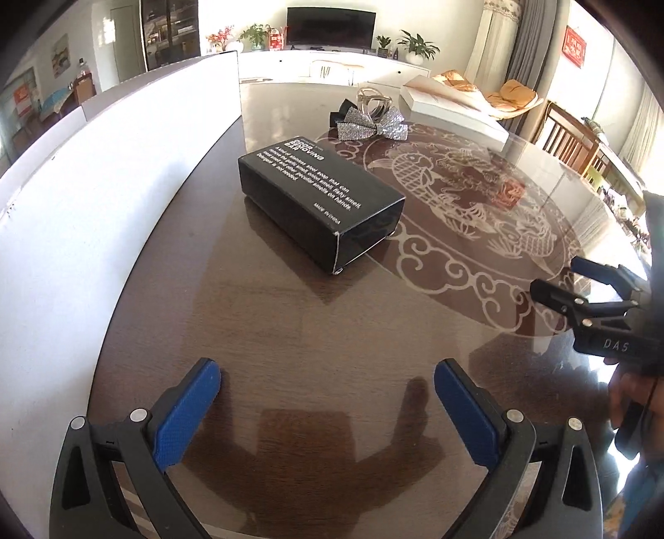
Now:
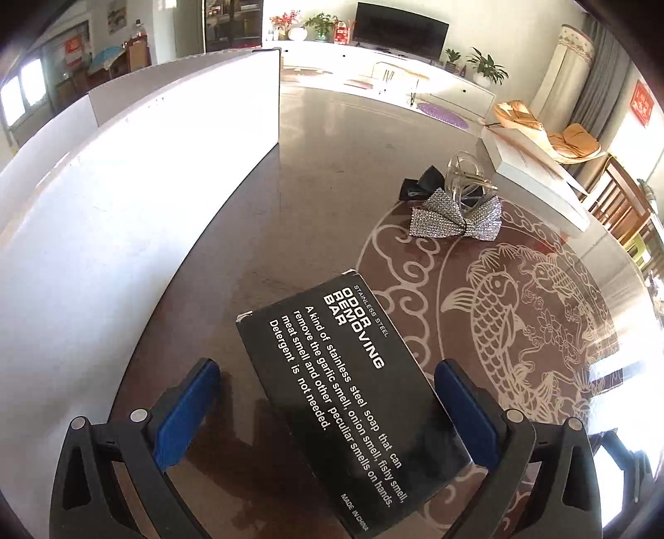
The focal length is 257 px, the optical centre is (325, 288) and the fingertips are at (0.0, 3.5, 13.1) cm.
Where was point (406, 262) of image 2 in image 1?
[338, 150]
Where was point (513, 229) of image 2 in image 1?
[426, 136]
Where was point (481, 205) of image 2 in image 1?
[385, 113]
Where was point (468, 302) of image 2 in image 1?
[388, 164]
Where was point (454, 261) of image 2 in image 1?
[374, 149]
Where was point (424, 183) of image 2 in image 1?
[343, 111]
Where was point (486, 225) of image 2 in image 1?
[393, 127]
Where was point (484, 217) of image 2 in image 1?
[389, 121]
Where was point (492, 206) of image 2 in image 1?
[394, 114]
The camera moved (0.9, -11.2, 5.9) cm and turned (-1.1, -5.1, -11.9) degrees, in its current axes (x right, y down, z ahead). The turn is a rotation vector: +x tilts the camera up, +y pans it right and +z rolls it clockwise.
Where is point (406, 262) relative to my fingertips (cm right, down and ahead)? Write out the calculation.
Same point in image 1: (338, 150)
Lens distortion: too large to triangulate
Estimated depth ≈ 15.6 cm
Right of the camera ≈ 5.1 cm
Down from the camera ≈ -1.6 cm
From the fingertips = (right, down, depth) − fingertips = (5.1, -1.6, 15.6) − (0.0, 3.5, 13.1) = (5.1, -5.1, 2.5) cm
Would closing now pinch that exact spot? no
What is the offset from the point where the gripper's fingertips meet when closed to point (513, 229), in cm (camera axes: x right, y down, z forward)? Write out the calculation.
Same point in image 1: (426, 136)
Lens distortion: too large to triangulate
Estimated depth ≈ 19.4 cm
Right of the camera ≈ 18.2 cm
Down from the camera ≈ -5.6 cm
From the fingertips = (right, down, depth) − fingertips = (18.2, -5.6, 19.4) − (0.0, 3.5, 13.1) = (18.2, -9.1, 6.3) cm
Would closing now pinch that exact spot? no
